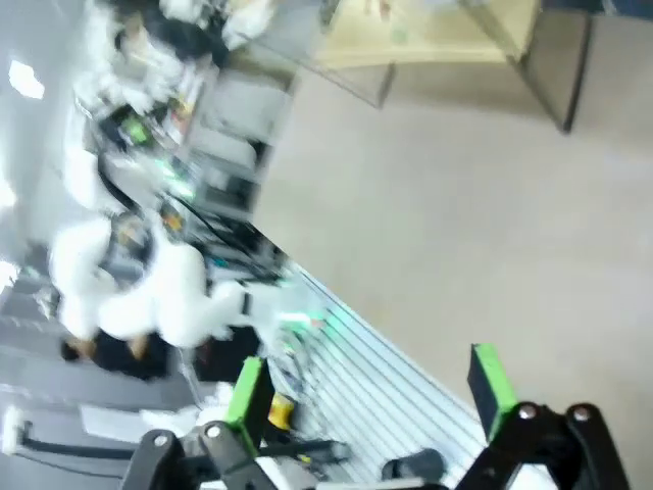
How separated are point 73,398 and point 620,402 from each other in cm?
330.9

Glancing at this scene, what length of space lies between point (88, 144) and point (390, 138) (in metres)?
0.553

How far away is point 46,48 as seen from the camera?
2.942 metres

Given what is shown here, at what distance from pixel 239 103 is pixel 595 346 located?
10.379 ft

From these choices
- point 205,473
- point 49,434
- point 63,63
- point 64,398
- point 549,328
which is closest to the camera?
point 205,473

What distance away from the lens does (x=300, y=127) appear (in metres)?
0.998

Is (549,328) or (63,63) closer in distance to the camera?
(549,328)

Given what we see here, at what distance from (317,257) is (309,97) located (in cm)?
47.8

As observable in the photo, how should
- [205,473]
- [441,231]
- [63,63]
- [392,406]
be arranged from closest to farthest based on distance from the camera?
[205,473]
[441,231]
[392,406]
[63,63]

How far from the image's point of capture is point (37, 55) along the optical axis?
9.377 ft

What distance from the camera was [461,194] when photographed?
52.1 cm

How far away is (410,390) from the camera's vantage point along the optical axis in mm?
704

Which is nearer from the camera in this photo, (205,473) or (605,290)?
(205,473)

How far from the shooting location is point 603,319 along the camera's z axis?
31.8cm

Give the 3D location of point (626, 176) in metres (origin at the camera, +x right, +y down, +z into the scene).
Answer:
(0.346, -0.090, 0.309)

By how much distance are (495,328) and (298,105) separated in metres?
0.854

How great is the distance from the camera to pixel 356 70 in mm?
821

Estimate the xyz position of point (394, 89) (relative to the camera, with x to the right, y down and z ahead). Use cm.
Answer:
(15.0, -33.6, 68.9)

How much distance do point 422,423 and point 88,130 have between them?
32.19 inches

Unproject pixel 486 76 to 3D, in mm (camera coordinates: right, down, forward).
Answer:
(260, -282, 496)

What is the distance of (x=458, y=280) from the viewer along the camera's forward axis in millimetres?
506

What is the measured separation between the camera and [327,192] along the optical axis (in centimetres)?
83.9

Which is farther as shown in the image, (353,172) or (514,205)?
(353,172)
